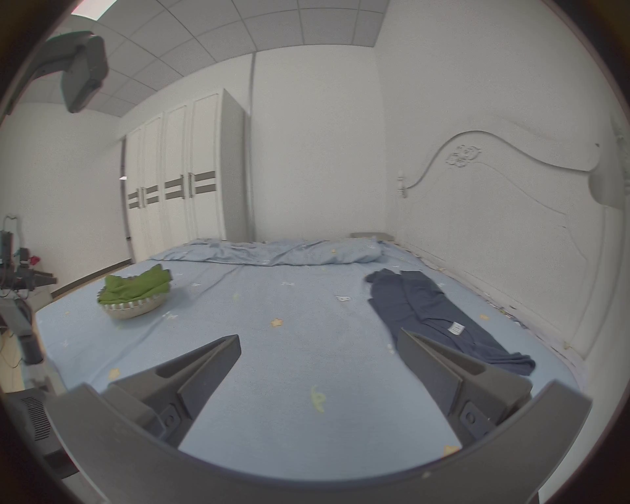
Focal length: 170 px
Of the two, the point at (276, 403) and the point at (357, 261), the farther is the point at (357, 261).
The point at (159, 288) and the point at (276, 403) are 47.6 centimetres apart.
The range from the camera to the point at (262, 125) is 163.4 centimetres.
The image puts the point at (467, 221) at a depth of 56.6 centimetres.
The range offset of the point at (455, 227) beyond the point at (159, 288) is 23.9 centimetres.
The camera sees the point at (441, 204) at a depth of 73.8 centimetres.
